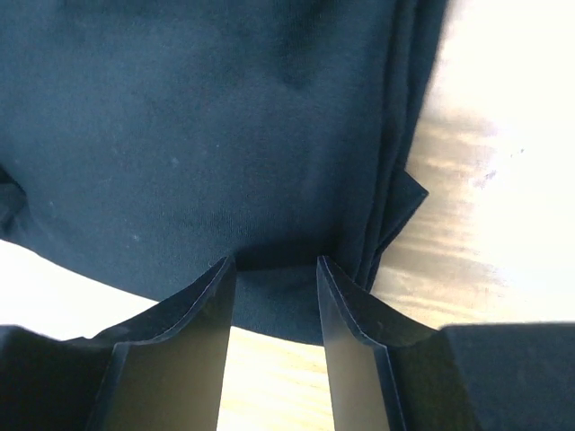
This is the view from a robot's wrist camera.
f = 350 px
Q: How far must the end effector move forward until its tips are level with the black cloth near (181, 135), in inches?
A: about 1.6 inches
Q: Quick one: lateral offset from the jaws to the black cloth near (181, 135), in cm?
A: left 4.0 centimeters
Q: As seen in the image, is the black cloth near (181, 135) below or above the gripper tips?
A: above
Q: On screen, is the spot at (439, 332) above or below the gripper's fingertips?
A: below
